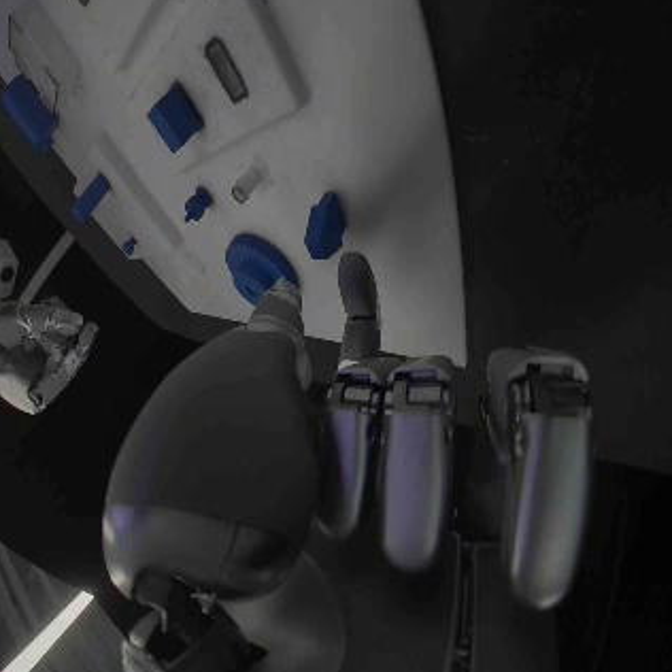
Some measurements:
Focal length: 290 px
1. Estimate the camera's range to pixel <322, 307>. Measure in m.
In camera coordinates, pixel <322, 307> has a depth of 0.229 metres.
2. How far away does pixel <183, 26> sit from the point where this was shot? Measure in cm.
In camera coordinates, pixel <183, 26> has a depth of 8.9 centimetres.
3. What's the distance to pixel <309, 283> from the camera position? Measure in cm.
Measured from the camera, pixel <309, 283> is 21.2 centimetres away.
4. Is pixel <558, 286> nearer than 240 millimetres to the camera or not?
Yes
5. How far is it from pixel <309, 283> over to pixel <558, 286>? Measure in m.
Pixel <309, 283> and pixel <558, 286> are 0.161 metres apart.
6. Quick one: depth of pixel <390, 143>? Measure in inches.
Pixel <390, 143> is at a depth of 4.4 inches.
